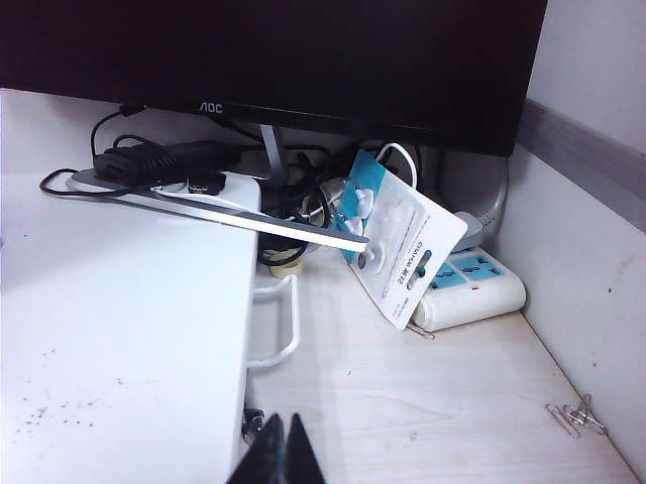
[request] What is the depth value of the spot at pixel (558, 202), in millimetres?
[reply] 352 mm
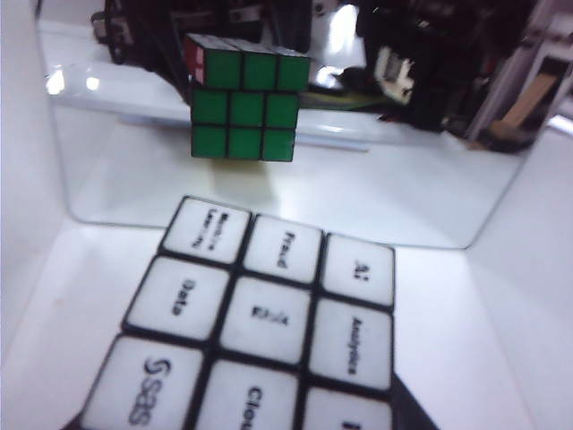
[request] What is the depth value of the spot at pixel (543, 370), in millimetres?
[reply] 182 mm
